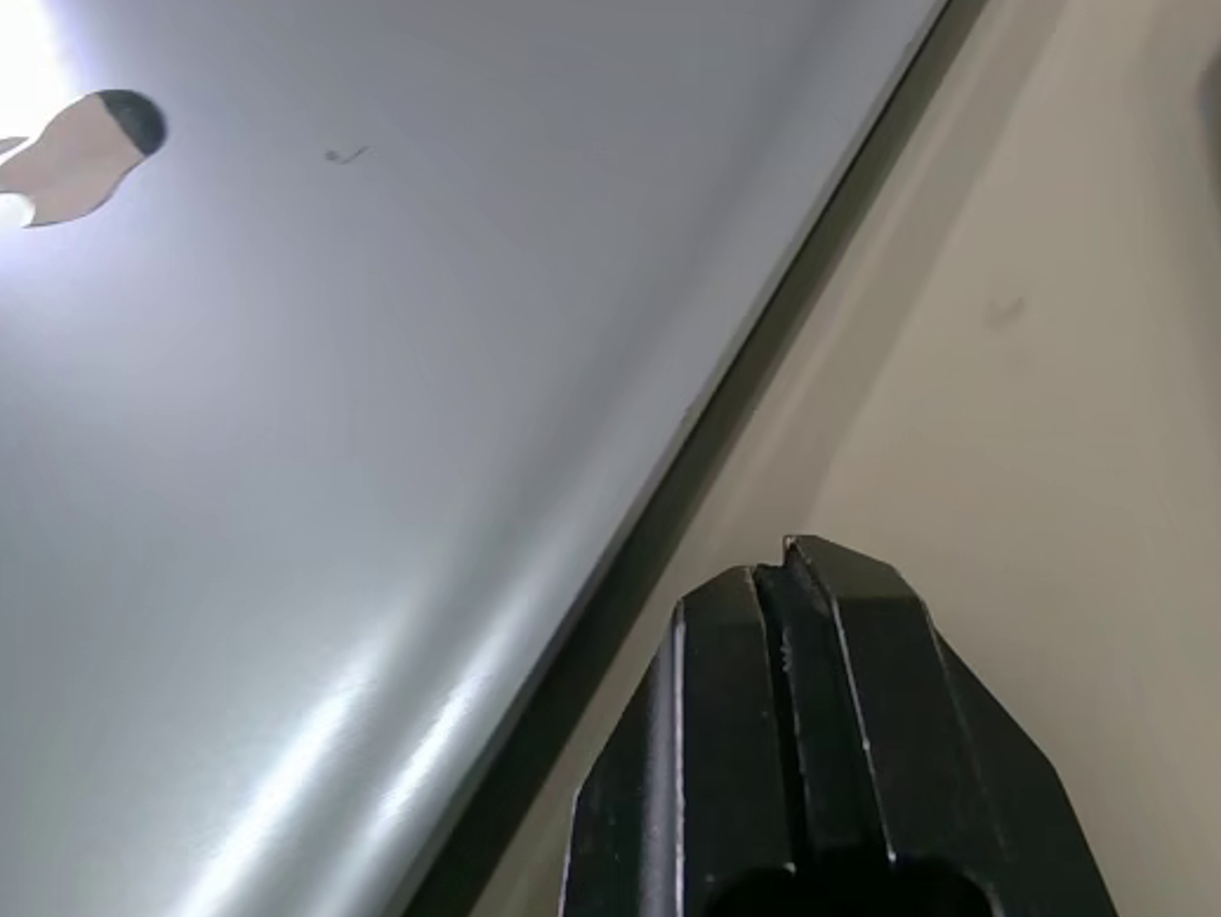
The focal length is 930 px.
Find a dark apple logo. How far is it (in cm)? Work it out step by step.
Position in the image: (90, 147)
Edges: (11, 192), (162, 116)
Apparent size = sqrt((162 - 11)**2 + (192 - 116)**2) = 169 px
True size ~ 2.2 cm
Depth = focal length * true size / apparent size = 930 * 2.2 / 169 = 12.1 cm
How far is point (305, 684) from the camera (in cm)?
9.0
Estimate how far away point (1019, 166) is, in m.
0.128
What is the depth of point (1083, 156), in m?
0.129
